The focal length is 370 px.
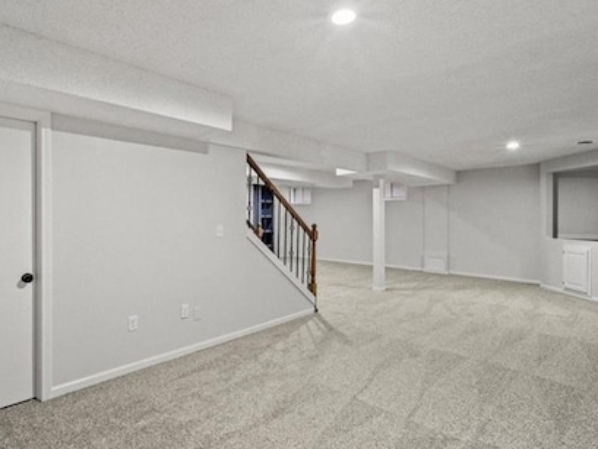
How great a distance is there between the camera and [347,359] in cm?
361

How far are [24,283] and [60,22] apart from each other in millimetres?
1806

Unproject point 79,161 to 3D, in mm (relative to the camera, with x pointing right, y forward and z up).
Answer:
(-1750, 2819, 502)

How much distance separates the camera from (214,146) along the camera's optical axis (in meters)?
3.86

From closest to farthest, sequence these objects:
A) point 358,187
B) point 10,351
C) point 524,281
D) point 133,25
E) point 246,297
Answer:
point 133,25, point 10,351, point 246,297, point 524,281, point 358,187

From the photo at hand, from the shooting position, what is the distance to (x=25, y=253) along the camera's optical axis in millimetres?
2605

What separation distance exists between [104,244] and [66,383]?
42.9 inches

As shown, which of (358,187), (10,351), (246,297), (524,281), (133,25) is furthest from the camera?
(358,187)

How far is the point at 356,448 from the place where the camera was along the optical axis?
2.23 meters

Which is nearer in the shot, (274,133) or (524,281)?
(274,133)

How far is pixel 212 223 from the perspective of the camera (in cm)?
386

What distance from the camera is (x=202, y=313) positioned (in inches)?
149

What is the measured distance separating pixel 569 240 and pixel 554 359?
3888 millimetres

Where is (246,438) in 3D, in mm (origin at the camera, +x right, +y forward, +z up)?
(-332, 2288, -1292)

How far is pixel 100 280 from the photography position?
2.97 meters

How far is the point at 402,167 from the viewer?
259 inches

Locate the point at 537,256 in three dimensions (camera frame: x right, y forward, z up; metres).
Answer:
(4.70, 7.86, -0.62)

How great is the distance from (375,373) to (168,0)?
10.2 feet

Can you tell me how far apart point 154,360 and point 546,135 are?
17.5 ft

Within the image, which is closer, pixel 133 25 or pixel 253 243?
pixel 133 25

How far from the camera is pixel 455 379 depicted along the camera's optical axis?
3240mm

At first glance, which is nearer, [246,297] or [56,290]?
[56,290]

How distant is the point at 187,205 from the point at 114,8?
78.8 inches
